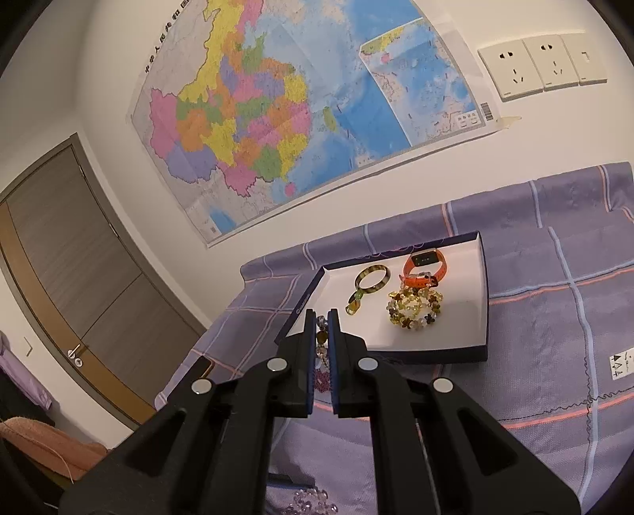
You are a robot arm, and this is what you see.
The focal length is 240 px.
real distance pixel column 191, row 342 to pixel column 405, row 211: 160.8 cm
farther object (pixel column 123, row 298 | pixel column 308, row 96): Pixel column 123, row 298
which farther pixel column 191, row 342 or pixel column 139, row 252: Pixel column 191, row 342
